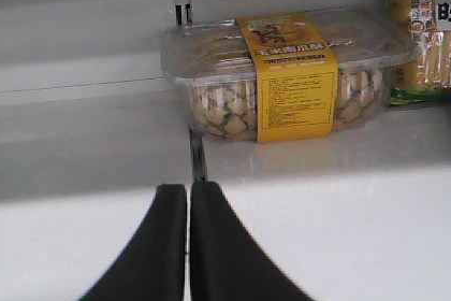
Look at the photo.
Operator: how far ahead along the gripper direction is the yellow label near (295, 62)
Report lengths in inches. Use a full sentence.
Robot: For the fingertips to be even with the yellow label near (295, 62), the arm must advance 13.8in.
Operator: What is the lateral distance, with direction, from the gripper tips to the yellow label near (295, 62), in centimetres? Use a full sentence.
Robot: The lateral move that lines the hand up with the yellow label near (295, 62) is 10.5cm to the right.
